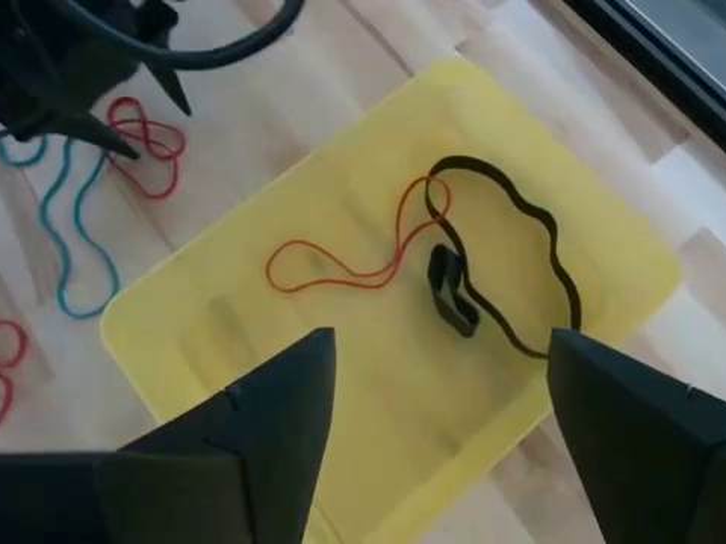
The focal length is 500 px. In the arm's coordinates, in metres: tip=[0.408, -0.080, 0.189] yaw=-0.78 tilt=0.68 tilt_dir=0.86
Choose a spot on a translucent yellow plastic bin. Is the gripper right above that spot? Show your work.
Translucent yellow plastic bin: pixel (442, 395)
Going straight down, the gripper lands at: (442, 405)
Offset right in the picture: about 0.000 m
Offset up in the picture: about 0.006 m
Picture right, in the arm's axes = (cos(yaw), sin(yaw)) = (cos(-0.78), sin(-0.78)) = (0.711, -0.703)
Picture up, in the arm's axes = (-sin(yaw), cos(yaw)) = (0.703, 0.711)
Move = offset right * picture right + offset up * picture up = 0.000 * (0.711, -0.703) + 0.006 * (0.703, 0.711) = (0.004, 0.004) m
Target = tip + move = (0.408, -0.080) + (0.004, 0.004) = (0.412, -0.076) m
Distance to move = sqrt(0.004^2 + 0.004^2) = 0.006 m
Lined up (within 0.02 m)? 0.006 < 0.02, so yes
